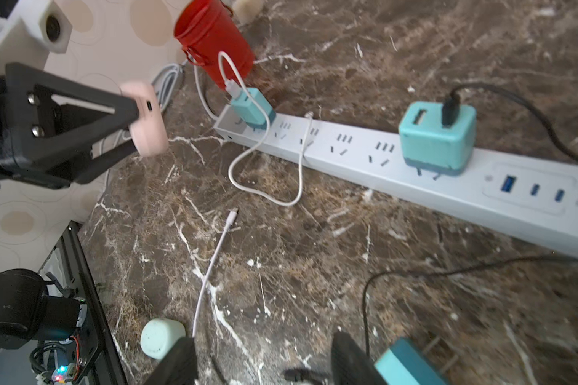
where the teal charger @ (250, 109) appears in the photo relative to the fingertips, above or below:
Above
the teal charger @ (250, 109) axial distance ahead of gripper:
0.26 m
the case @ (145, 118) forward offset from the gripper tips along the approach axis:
0.15 m
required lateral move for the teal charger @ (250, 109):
Left
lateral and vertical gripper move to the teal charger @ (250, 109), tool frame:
Left 0.02 m / up 0.04 m
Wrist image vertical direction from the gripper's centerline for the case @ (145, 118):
Up
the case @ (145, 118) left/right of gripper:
Left
